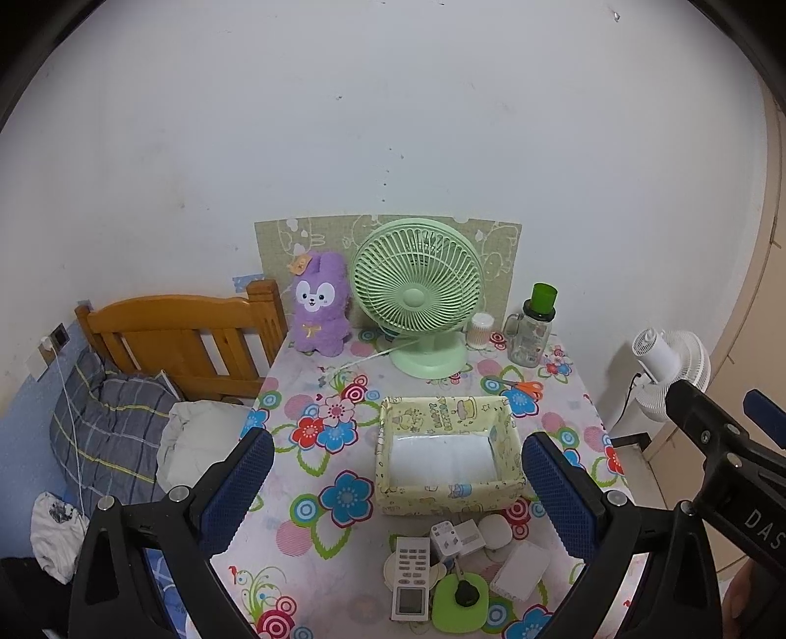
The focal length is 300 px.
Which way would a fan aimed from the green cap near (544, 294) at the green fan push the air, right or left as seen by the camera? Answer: left
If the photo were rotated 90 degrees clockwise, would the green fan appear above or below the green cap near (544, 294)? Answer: above
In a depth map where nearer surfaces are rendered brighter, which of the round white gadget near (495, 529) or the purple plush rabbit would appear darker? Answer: the purple plush rabbit
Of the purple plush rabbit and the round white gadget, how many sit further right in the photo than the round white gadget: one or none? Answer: none
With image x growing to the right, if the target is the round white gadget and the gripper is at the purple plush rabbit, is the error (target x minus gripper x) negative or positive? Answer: positive
